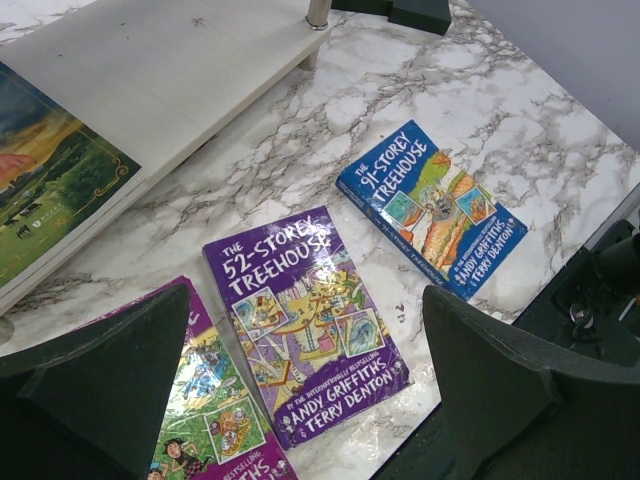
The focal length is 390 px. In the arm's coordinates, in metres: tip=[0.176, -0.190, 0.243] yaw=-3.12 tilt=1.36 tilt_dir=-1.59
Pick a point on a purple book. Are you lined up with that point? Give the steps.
Purple book: pixel (216, 435)
Going straight down, the gripper lands at: (262, 379)
Gap right in the picture ≈ -0.033 m
Gap up in the picture ≈ -0.043 m
Picture right, in the arm's axes = (cos(yaw), sin(yaw)) = (cos(-3.12), sin(-3.12)) = (-1.000, -0.022)
Picture up, in the arm's axes = (-sin(yaw), cos(yaw)) = (0.022, -1.000)
Move = gap right * picture right + gap up * picture up = -0.033 * (-1.000, -0.022) + (-0.043) * (0.022, -1.000) = (0.032, 0.044) m
Target = tip + move = (0.176, -0.190) + (0.032, 0.044) = (0.208, -0.146) m
Length of the move = sqrt(0.032^2 + 0.044^2) = 0.054 m
Lined up (within 0.02 m)? 0.054 >= 0.02, so no
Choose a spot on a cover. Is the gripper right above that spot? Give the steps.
Cover: pixel (61, 170)
Going straight down, the gripper lands at: (262, 379)
Gap right in the picture ≈ -0.172 m
Gap up in the picture ≈ 0.139 m
Picture right, in the arm's axes = (cos(yaw), sin(yaw)) = (cos(-3.12), sin(-3.12)) = (-1.000, -0.022)
Picture up, in the arm's axes = (-sin(yaw), cos(yaw)) = (0.022, -1.000)
Move = gap right * picture right + gap up * picture up = -0.172 * (-1.000, -0.022) + 0.139 * (0.022, -1.000) = (0.175, -0.135) m
Target = tip + move = (0.176, -0.190) + (0.175, -0.135) = (0.351, -0.325) m
Length of the move = sqrt(0.175^2 + (-0.135)^2) = 0.221 m
Lined up (within 0.02 m)? 0.221 >= 0.02, so no
